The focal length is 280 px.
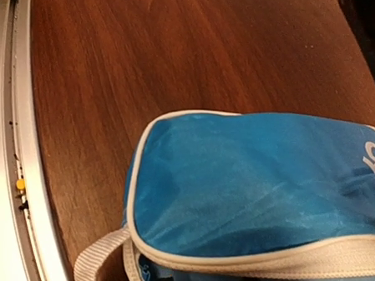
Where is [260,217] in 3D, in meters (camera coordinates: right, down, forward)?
(0.023, 0.025, 0.087)

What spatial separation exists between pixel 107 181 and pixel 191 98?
0.064 m

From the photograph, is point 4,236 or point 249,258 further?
point 4,236

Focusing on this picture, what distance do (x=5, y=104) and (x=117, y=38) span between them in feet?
0.267

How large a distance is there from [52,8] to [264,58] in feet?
0.531

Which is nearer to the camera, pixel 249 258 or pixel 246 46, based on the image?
pixel 249 258

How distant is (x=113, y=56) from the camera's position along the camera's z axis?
165 mm

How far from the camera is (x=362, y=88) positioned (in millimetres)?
182

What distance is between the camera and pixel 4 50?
15.8 cm

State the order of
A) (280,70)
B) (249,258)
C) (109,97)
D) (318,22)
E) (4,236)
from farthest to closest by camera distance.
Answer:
(318,22) > (280,70) > (109,97) > (4,236) > (249,258)

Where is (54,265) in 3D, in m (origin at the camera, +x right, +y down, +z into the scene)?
(-0.059, 0.054, 0.107)

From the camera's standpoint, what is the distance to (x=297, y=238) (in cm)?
8.1

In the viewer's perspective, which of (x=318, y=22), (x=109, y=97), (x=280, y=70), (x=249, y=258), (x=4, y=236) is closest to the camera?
(x=249, y=258)

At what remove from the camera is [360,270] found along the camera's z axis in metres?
0.076

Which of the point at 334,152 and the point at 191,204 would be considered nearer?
the point at 191,204

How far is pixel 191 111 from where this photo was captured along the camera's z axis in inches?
5.95

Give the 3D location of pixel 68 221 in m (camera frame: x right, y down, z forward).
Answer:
(-0.054, 0.037, 0.118)

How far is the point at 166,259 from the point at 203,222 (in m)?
0.017

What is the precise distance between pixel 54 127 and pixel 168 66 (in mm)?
75

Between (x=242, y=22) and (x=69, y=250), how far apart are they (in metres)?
0.185

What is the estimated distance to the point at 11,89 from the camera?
0.477 ft

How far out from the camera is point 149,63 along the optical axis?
0.165 metres

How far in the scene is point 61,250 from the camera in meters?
0.111
